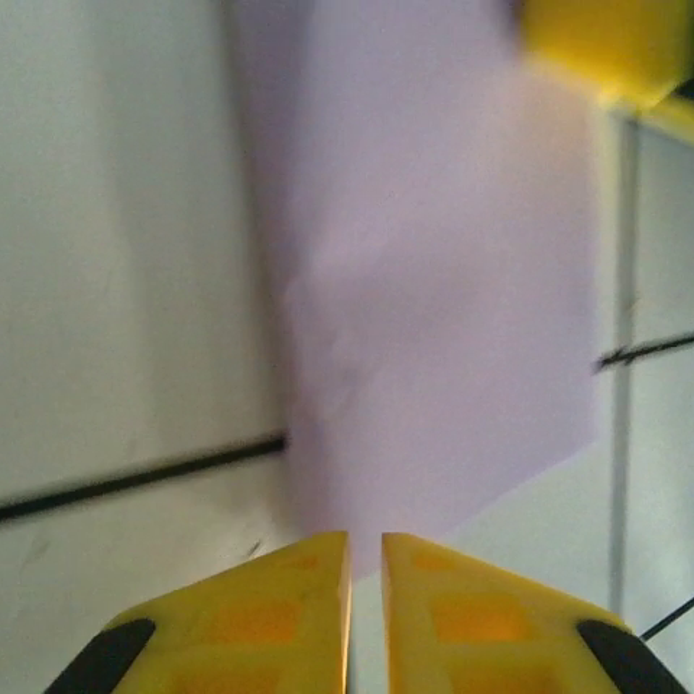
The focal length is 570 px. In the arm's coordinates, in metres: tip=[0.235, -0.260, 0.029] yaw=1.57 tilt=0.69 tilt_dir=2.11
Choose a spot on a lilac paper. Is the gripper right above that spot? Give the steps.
Lilac paper: pixel (424, 165)
Where the gripper would land: (297, 512)
Error right in the image: about 0.030 m
Error up in the image: about 0.069 m
Image right, in the arm's axes = (cos(yaw), sin(yaw)) = (cos(1.57), sin(1.57)) = (0.001, 1.000)
Image up, in the arm's axes = (-sin(yaw), cos(yaw)) = (-1.000, 0.001)
Move = error right * image right + error up * image up = 0.030 * (0.001, 1.000) + 0.069 * (-1.000, 0.001) = (-0.069, 0.030) m
Target = tip + move = (0.235, -0.260) + (-0.069, 0.030) = (0.166, -0.230) m
Distance to move = sqrt((-0.069)^2 + 0.030^2) = 0.075 m
Lined up (within 0.02 m)? 0.075 >= 0.02, so no
